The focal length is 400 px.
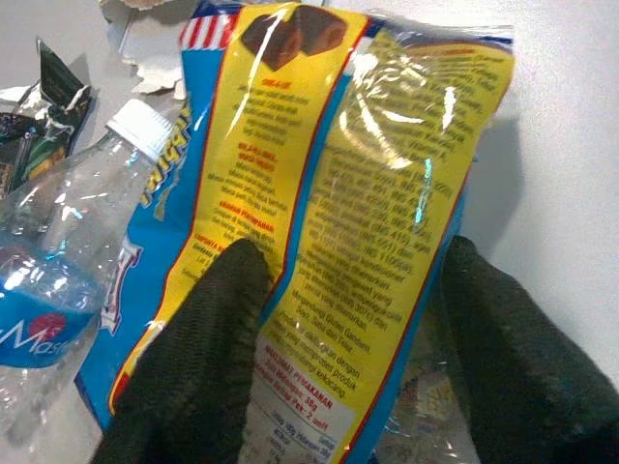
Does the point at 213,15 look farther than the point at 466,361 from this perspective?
Yes

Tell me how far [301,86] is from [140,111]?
2.25 inches

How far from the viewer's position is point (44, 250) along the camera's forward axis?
128 millimetres

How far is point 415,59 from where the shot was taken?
0.090 metres

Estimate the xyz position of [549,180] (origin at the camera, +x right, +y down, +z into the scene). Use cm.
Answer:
(5.5, -1.3, 9.1)

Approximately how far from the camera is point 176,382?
60mm

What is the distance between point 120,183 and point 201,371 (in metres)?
0.091

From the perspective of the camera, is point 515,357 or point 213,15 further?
point 213,15

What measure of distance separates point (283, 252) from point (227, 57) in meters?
0.056

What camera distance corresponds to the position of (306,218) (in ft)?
0.314

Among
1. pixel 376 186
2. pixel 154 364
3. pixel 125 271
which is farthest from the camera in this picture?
pixel 125 271

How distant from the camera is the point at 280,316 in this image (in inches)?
3.81

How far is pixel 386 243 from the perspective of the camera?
0.083 m

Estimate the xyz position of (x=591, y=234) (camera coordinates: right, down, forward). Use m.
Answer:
(0.062, 0.000, 0.086)

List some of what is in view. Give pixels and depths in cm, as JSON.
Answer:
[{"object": "snack wrapper", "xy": [348, 194], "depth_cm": 9.0}, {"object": "bottle", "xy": [68, 242], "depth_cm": 13.0}]

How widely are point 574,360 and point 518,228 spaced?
0.036 m

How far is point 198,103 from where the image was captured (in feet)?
0.368

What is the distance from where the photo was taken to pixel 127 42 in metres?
0.177
